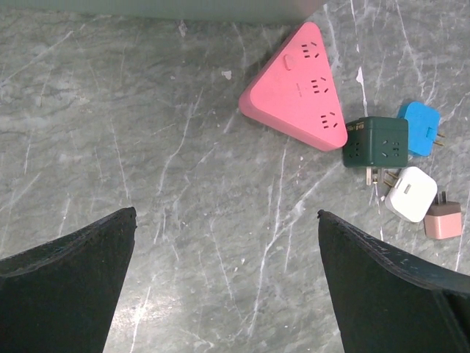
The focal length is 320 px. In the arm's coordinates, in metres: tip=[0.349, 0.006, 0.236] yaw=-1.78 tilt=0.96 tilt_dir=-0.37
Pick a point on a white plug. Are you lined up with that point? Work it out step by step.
White plug: at (413, 191)
Going straight down, the gripper lands at: (191, 203)
Offset right in the picture ≈ 0.289 m
Offset up in the picture ≈ 0.019 m
Picture right, in the arm's axes = (cos(yaw), sin(yaw)) = (cos(-1.78), sin(-1.78)) = (-0.208, -0.978)
Picture up, in the arm's axes = (-sin(yaw), cos(yaw)) = (0.978, -0.208)
Move = offset right * picture right + offset up * picture up = 0.289 * (-0.208, -0.978) + 0.019 * (0.978, -0.208) = (-0.042, -0.287) m
New position = tip + move = (0.349, 0.006) + (-0.042, -0.287) = (0.307, -0.281) m
Distance to move = sqrt((-0.042)^2 + (-0.287)^2) = 0.290 m
Lined up (within 0.02 m)? 0.290 >= 0.02, so no
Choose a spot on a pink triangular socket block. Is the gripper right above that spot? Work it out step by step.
Pink triangular socket block: at (290, 99)
Going straight down, the gripper lands at: (191, 203)
Offset right in the picture ≈ 0.103 m
Offset up in the picture ≈ 0.117 m
Picture right, in the arm's axes = (cos(yaw), sin(yaw)) = (cos(-1.78), sin(-1.78)) = (-0.208, -0.978)
Picture up, in the arm's axes = (-sin(yaw), cos(yaw)) = (0.978, -0.208)
Move = offset right * picture right + offset up * picture up = 0.103 * (-0.208, -0.978) + 0.117 * (0.978, -0.208) = (0.093, -0.125) m
New position = tip + move = (0.349, 0.006) + (0.093, -0.125) = (0.442, -0.119) m
Distance to move = sqrt(0.093^2 + (-0.125)^2) = 0.156 m
Lined up (within 0.02 m)? 0.156 >= 0.02, so no
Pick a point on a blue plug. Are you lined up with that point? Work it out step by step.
Blue plug: at (421, 115)
Going straight down, the gripper lands at: (191, 203)
Offset right in the picture ≈ 0.300 m
Offset up in the picture ≈ 0.119 m
Picture right, in the arm's axes = (cos(yaw), sin(yaw)) = (cos(-1.78), sin(-1.78)) = (-0.208, -0.978)
Picture up, in the arm's axes = (-sin(yaw), cos(yaw)) = (0.978, -0.208)
Move = offset right * picture right + offset up * picture up = 0.300 * (-0.208, -0.978) + 0.119 * (0.978, -0.208) = (0.054, -0.318) m
New position = tip + move = (0.349, 0.006) + (0.054, -0.318) = (0.403, -0.312) m
Distance to move = sqrt(0.054^2 + (-0.318)^2) = 0.323 m
Lined up (within 0.02 m)? 0.323 >= 0.02, so no
